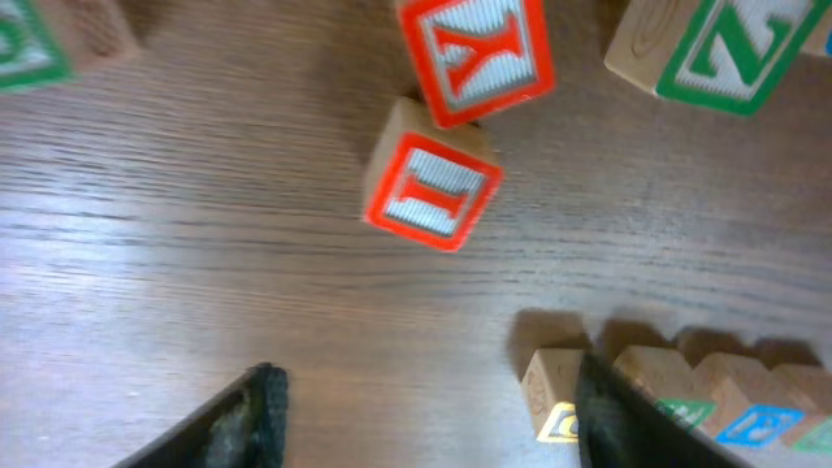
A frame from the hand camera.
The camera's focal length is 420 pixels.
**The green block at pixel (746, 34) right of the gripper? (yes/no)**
yes

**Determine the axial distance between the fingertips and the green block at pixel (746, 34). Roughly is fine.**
Roughly 0.04 m ahead of the tips.

